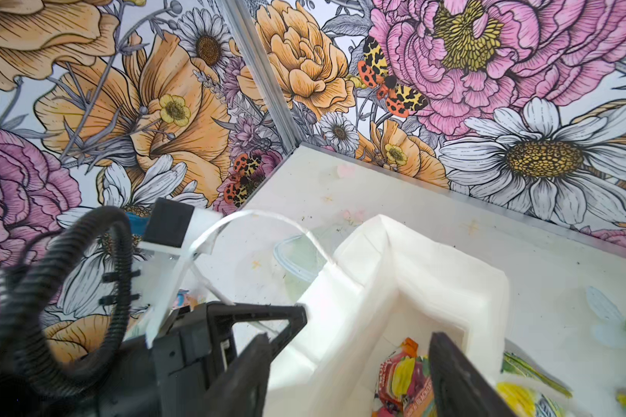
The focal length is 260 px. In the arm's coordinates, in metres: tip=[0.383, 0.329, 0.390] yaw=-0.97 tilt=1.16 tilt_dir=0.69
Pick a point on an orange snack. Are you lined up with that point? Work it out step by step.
Orange snack: pixel (403, 375)
Where the gripper would land, going straight down: (394, 402)
Gap right in the picture ≈ 0.015 m
Gap up in the picture ≈ 0.025 m
Picture right, in the arm's axes = (cos(yaw), sin(yaw)) = (cos(-0.97), sin(-0.97)) = (0.565, -0.825)
Picture up, in the arm's axes = (-sin(yaw), cos(yaw)) = (0.825, 0.565)
Move = gap right · picture right + gap up · picture up = 0.015 · (0.565, -0.825) + 0.025 · (0.825, 0.565) = (0.029, 0.002) m
New position = tip + move = (0.383, 0.329) + (0.029, 0.002) = (0.412, 0.331) m
Distance to move = √(0.029² + 0.002²) = 0.029 m
Lined up (within 0.02 m)? 0.029 ≥ 0.02, so no
